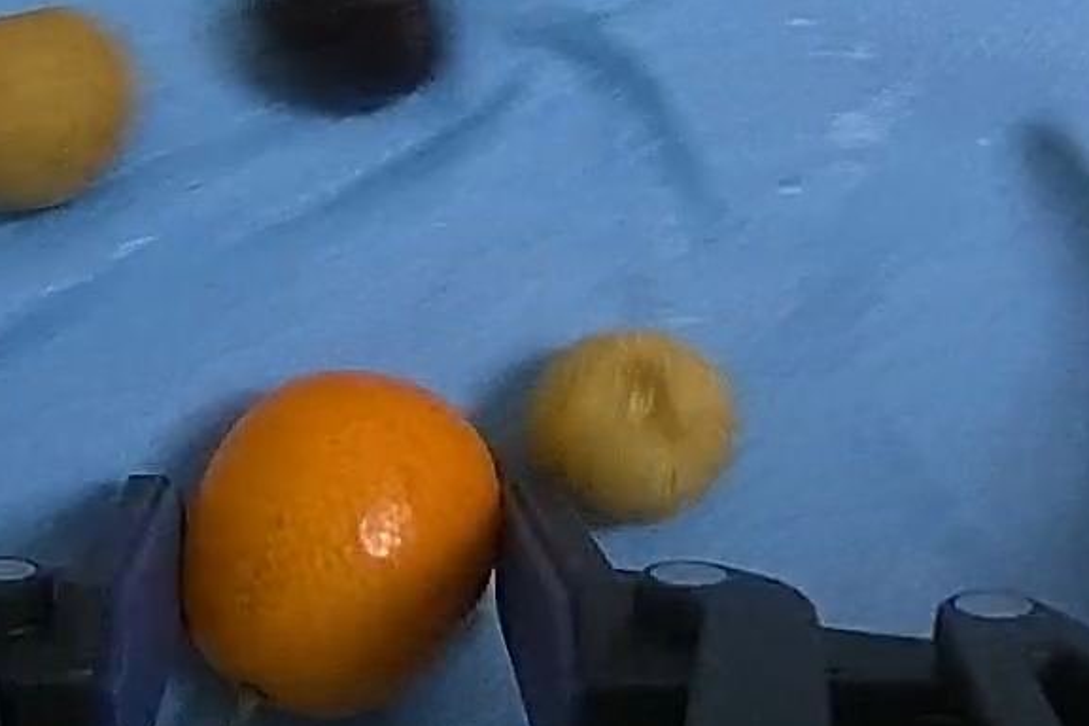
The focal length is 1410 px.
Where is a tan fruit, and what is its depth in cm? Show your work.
Pixel: (632, 411)
Opposite edges: (561, 353), (706, 492)
Apparent size = √((706 − 561)² + (492 − 353)²) = 201 px
Physical size ≈ 2.5 cm
Distance = focal length × physical size ÷ apparent size = 1410 × 2.5 ÷ 201 = 17.5 cm
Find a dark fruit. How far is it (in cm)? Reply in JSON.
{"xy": [348, 10], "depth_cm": 18.4}
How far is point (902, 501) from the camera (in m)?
0.176
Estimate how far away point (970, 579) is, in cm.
17.2
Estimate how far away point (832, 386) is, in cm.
18.3
